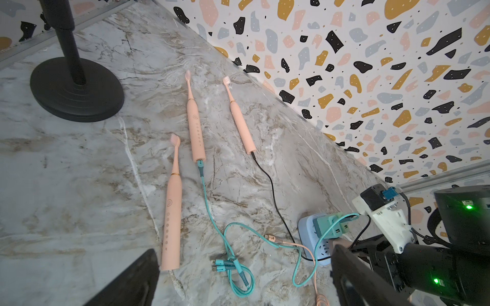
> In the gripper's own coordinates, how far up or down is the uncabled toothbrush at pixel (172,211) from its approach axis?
Down: 101 millimeters.
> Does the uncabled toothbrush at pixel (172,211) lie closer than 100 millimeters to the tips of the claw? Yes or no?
No.
